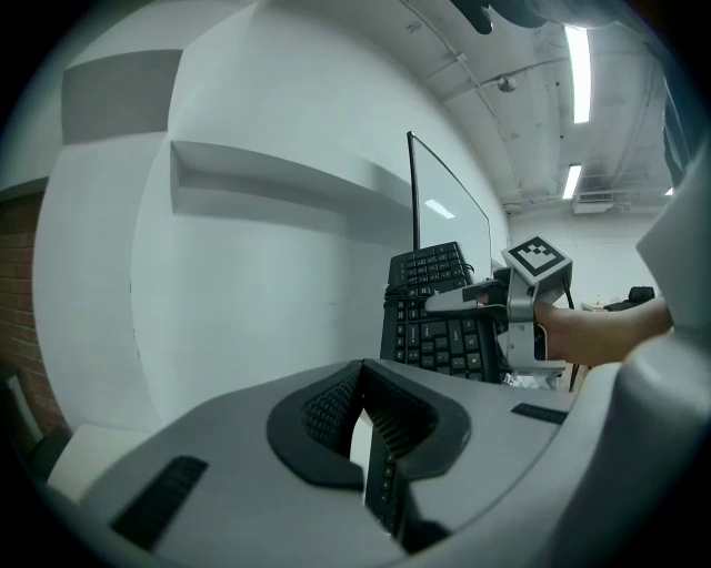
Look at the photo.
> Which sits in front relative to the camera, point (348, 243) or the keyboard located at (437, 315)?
The keyboard located at (437, 315), by the look of it.
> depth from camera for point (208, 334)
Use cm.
About 40.2 cm.
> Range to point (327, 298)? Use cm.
Estimated at 64.5 cm.
